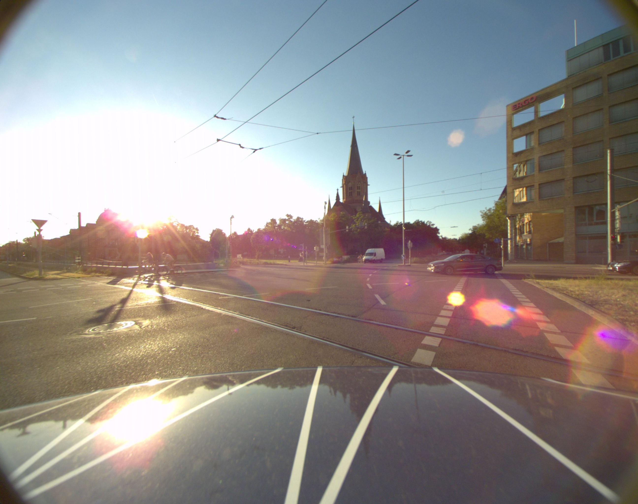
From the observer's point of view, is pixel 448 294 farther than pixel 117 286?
No

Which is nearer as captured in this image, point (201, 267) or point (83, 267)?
point (201, 267)

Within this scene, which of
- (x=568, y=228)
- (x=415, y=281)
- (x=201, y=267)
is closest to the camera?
(x=415, y=281)

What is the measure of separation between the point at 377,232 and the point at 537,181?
37.5 metres

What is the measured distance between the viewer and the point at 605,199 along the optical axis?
24.8 m

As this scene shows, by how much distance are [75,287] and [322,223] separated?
59.9 meters

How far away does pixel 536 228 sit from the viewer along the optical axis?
3698cm

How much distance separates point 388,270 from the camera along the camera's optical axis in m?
21.0

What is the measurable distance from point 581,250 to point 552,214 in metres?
12.5

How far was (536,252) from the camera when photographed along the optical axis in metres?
37.0

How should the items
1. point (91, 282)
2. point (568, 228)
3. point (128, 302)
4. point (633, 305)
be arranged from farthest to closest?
point (568, 228), point (91, 282), point (128, 302), point (633, 305)

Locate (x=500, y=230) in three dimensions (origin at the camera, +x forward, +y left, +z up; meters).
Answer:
(40.32, -32.34, 4.28)

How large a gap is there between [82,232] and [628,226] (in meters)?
63.6

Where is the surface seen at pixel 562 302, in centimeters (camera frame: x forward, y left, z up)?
(669, -725, -143)

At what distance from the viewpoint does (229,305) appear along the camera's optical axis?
7393mm

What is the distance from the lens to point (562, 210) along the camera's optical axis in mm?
29075

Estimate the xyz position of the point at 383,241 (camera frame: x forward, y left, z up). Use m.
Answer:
(71.83, -20.24, 4.31)

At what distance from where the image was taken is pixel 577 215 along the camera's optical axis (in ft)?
90.8

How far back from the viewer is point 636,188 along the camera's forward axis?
23242 millimetres

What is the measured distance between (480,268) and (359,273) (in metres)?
8.45

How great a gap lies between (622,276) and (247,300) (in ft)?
73.2

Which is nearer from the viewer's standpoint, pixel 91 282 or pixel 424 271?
pixel 91 282

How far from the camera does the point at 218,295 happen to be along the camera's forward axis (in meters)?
9.35
